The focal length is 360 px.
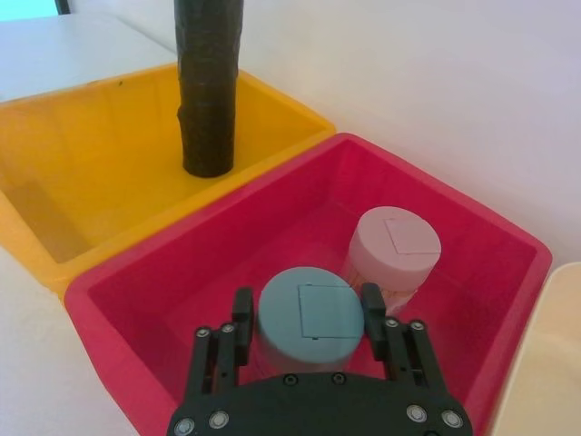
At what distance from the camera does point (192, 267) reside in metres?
0.229

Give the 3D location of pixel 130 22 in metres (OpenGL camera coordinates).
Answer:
(-0.258, 0.314, -0.570)

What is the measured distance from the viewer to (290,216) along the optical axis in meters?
0.299

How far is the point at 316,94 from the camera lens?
1.293ft

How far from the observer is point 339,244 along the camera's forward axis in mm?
305

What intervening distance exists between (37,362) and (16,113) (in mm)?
182

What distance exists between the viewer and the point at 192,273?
0.762 ft

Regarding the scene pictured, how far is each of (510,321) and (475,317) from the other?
8.5cm

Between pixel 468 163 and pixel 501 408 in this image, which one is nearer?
pixel 501 408

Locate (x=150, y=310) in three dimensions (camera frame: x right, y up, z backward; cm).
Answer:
(-8.6, -5.7, -21.9)

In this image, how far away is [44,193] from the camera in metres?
0.295

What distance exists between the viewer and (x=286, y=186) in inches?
10.43

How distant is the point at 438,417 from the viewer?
0.098 m

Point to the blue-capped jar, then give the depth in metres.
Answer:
(303,314), 0.161 metres

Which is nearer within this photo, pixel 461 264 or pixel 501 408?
pixel 501 408

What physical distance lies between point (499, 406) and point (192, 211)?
183 mm

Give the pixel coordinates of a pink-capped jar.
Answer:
[395, 246]

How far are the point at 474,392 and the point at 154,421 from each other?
13.6 centimetres
